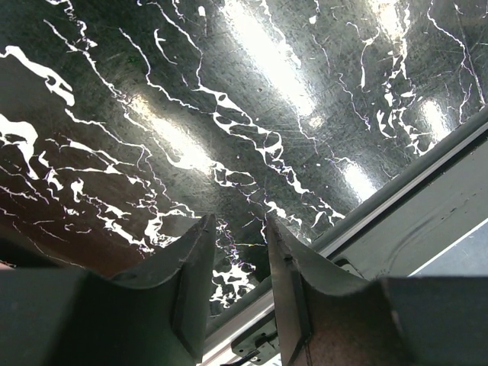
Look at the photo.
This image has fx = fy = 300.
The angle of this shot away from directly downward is 29 deg.
